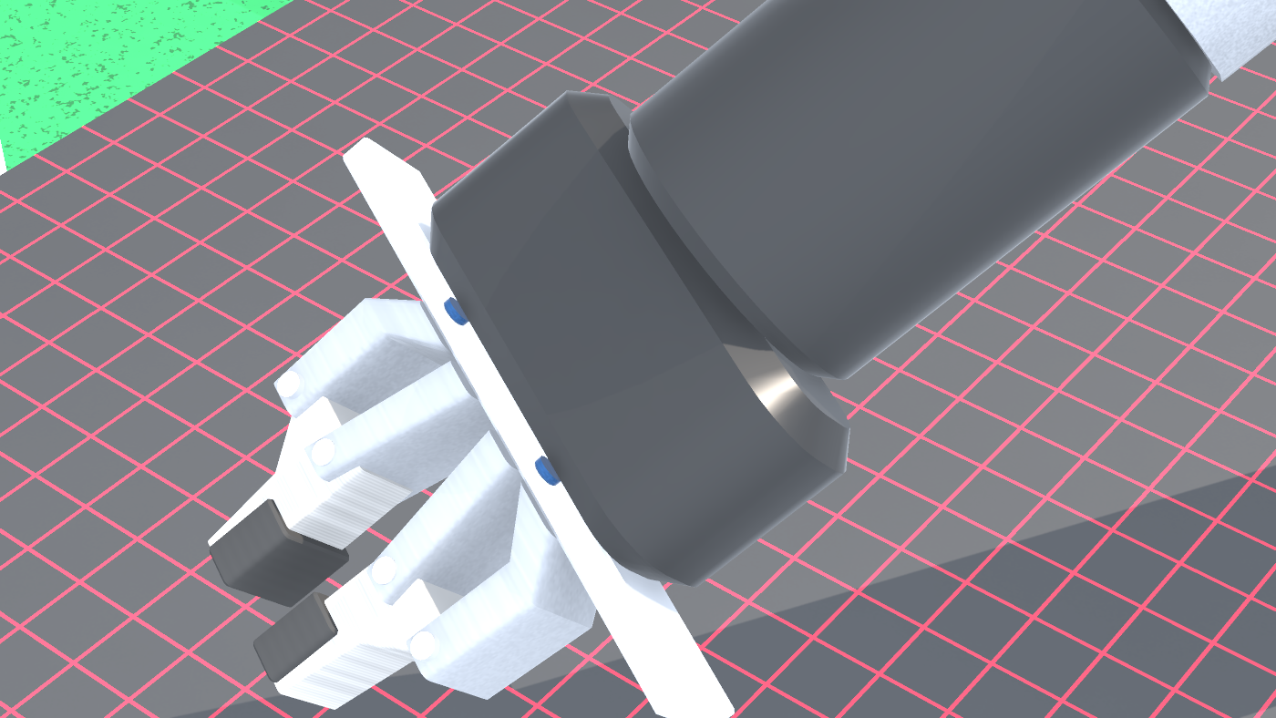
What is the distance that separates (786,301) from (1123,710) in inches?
7.91

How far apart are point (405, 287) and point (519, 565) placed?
10.58 inches

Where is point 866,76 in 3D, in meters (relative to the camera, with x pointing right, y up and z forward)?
(0.033, 0.041, 0.350)

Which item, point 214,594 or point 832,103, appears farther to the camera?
point 214,594

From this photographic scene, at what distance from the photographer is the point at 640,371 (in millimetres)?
366

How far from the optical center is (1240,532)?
562mm

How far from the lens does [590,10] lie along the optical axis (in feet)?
2.417

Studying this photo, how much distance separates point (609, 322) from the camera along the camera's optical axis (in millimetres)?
371

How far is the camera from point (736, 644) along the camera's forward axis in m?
0.535

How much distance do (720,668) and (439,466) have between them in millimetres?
145

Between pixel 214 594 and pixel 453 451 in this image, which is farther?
pixel 214 594

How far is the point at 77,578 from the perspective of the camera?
55.1 cm

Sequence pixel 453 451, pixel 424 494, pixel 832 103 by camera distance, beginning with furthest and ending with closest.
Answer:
pixel 424 494, pixel 453 451, pixel 832 103

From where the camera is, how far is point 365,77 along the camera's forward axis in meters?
0.709

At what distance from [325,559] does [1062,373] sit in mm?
256

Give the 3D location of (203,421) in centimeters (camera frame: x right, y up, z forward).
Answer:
(-10.7, -1.5, 59.3)

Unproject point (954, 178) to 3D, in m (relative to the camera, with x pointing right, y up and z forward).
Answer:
(0.046, 0.026, 0.352)

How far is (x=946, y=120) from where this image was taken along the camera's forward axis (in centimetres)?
34.8

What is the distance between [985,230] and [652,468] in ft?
0.200

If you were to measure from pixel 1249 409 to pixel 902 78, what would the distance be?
0.906ft

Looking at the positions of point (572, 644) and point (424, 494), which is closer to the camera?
point (572, 644)

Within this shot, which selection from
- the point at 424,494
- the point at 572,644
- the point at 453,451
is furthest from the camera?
the point at 424,494

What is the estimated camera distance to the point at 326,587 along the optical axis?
54.9 centimetres
